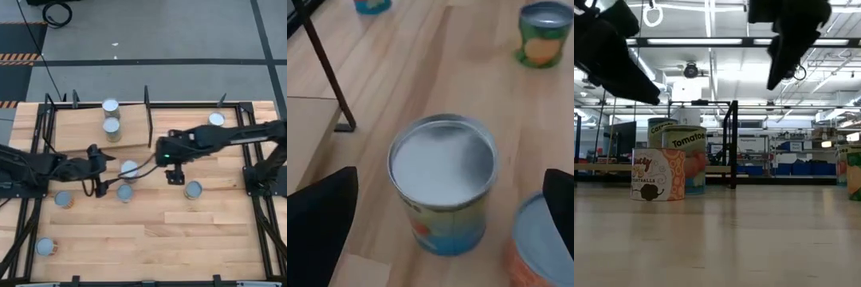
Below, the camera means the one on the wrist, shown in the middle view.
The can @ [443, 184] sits 5.4 cm from the gripper's fingertips.
